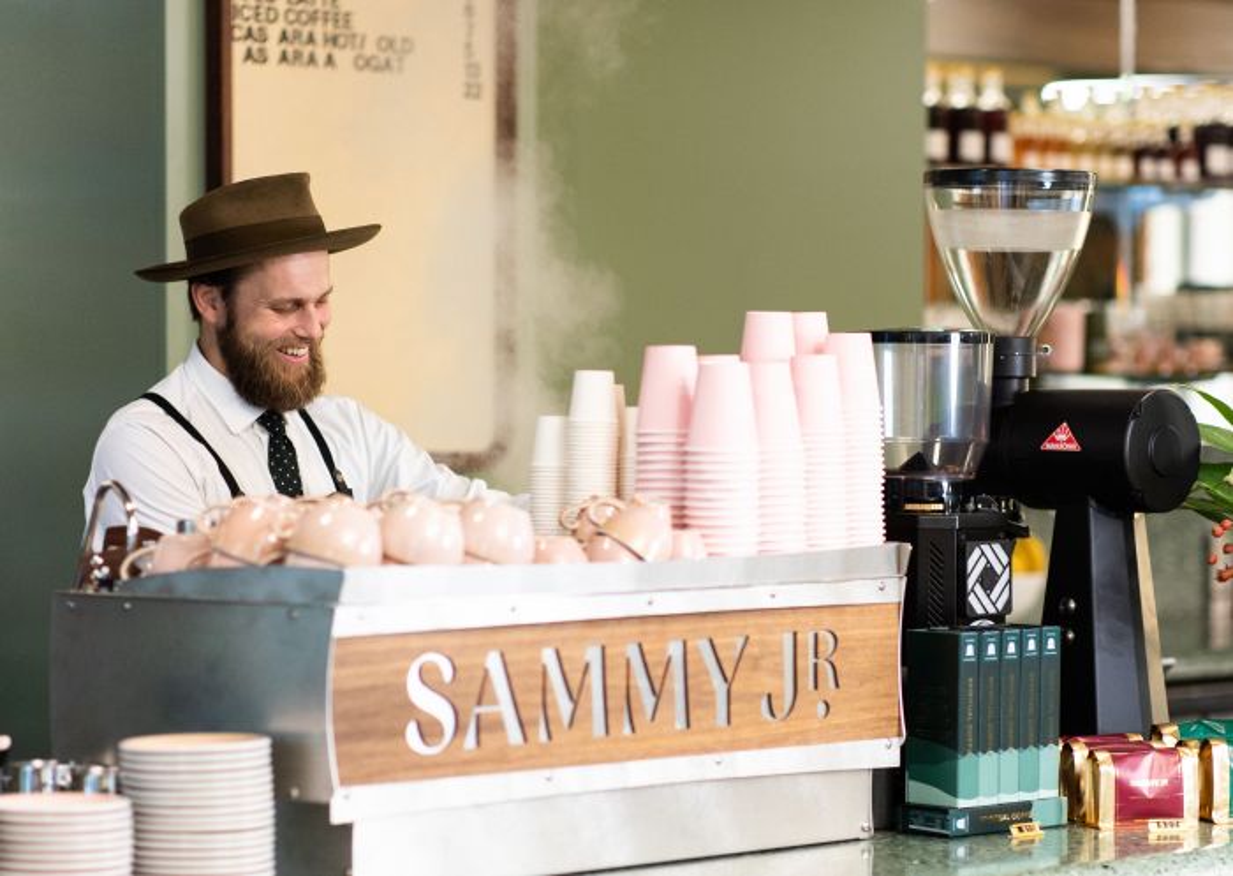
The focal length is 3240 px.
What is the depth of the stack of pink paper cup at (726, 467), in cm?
341.2
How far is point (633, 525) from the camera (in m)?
3.258
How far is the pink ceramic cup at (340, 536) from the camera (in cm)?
293.6
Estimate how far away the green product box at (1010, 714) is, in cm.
370.9
